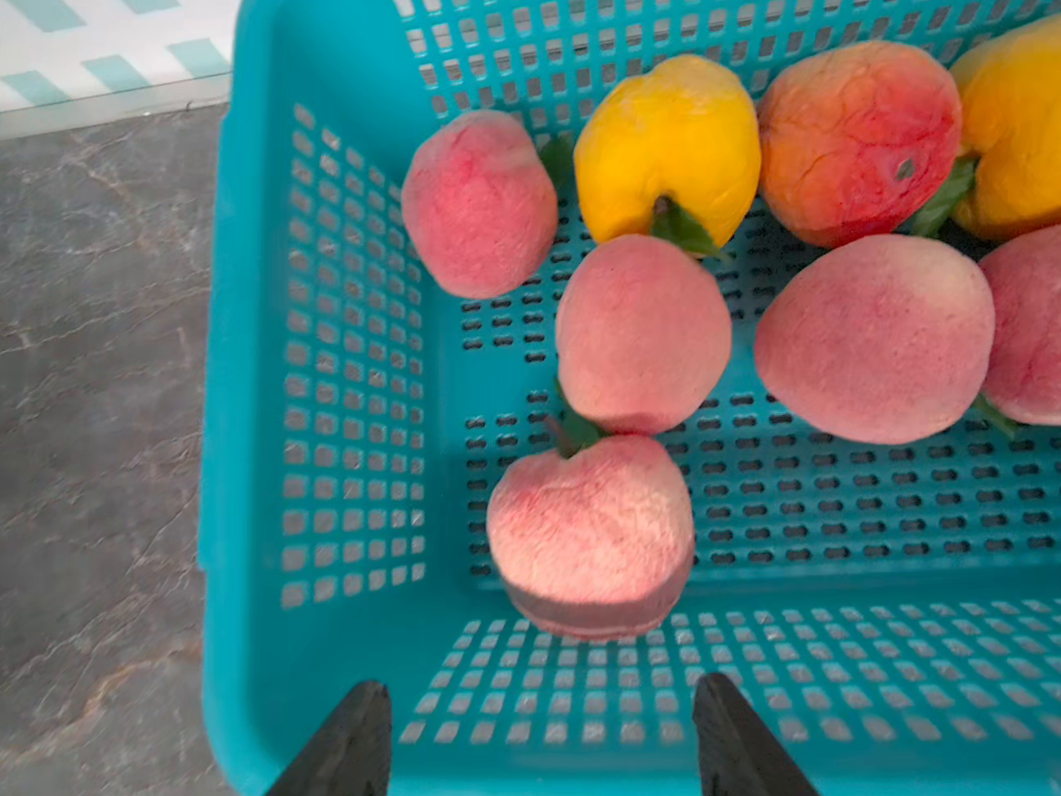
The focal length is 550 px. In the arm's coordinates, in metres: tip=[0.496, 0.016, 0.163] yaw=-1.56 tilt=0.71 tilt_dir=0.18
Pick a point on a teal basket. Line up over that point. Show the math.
Teal basket: at (1026, 637)
Spot straight below the gripper: (580, 642)
Error right in the picture ≈ 0.146 m
Error up in the picture ≈ 0.003 m
Picture right, in the arm's axes = (cos(yaw), sin(yaw)) = (cos(-1.56), sin(-1.56)) = (0.011, -1.000)
Picture up, in the arm's axes = (-sin(yaw), cos(yaw)) = (1.000, 0.011)
Move = error right · picture right + error up · picture up = 0.146 · (0.011, -1.000) + 0.003 · (1.000, 0.011) = (0.005, -0.146) m
Target = tip + move = (0.496, 0.016) + (0.005, -0.146) = (0.501, -0.130) m
Distance to move = √(0.005² + (-0.146)²) = 0.146 m
Lined up before moving (within 0.02 m)? 0.146 ≥ 0.02, so no
